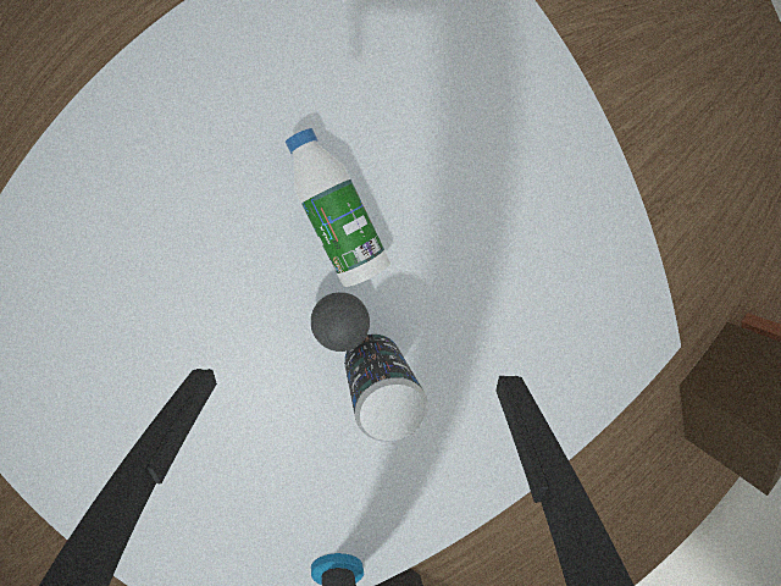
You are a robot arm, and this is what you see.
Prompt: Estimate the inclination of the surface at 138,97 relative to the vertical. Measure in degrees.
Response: 90

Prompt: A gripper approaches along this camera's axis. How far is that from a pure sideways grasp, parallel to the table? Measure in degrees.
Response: 73

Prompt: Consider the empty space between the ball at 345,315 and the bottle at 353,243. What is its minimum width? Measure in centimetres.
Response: 0.7

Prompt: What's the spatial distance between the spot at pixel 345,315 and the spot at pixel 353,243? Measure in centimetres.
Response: 6.8

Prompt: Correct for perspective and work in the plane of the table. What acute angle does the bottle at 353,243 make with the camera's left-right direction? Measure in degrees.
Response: 65

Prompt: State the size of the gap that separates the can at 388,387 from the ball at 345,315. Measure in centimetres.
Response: 0.5

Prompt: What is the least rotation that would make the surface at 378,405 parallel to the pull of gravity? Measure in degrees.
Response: 90

